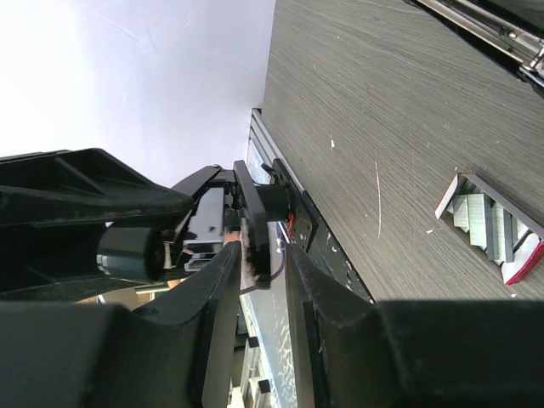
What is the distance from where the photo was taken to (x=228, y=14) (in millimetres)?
644

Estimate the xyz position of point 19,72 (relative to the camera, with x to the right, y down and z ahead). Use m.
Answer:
(-0.460, -0.251, 0.614)

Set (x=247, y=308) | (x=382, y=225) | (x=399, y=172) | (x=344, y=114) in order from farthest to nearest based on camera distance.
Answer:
(x=247, y=308)
(x=344, y=114)
(x=382, y=225)
(x=399, y=172)

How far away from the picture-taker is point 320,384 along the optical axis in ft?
0.22

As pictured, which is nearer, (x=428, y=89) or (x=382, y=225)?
(x=428, y=89)

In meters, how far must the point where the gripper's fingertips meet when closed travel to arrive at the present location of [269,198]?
0.40

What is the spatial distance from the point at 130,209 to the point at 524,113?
230 millimetres

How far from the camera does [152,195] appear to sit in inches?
6.54

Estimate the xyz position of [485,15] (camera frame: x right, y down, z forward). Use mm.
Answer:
(129, -113, 195)

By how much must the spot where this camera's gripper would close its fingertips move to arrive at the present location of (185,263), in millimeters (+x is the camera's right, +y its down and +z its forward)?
(-38, 10, 17)

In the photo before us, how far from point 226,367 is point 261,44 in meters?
0.71

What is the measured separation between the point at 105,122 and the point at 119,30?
0.19 metres

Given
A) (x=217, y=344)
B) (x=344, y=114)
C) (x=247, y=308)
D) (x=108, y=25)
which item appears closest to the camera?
(x=217, y=344)

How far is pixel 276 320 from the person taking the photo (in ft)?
2.30

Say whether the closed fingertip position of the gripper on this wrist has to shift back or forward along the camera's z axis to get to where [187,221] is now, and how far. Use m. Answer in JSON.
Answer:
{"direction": "forward", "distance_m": 0.031}

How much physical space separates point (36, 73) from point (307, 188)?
0.55 meters

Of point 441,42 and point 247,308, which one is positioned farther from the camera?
point 247,308

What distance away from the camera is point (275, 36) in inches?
24.01

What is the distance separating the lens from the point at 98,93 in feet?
2.20

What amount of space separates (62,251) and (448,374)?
19.6 centimetres

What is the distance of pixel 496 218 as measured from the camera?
0.21m

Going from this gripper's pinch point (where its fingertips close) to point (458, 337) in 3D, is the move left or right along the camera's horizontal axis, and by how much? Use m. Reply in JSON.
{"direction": "right", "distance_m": 0.021}

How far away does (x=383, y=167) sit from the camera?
334 millimetres

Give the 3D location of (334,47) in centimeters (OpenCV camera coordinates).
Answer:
(8.3, -19.9, 41.1)

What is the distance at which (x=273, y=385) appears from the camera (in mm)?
755

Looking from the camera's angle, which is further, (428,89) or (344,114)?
(344,114)

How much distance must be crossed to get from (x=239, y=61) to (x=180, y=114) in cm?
17.3
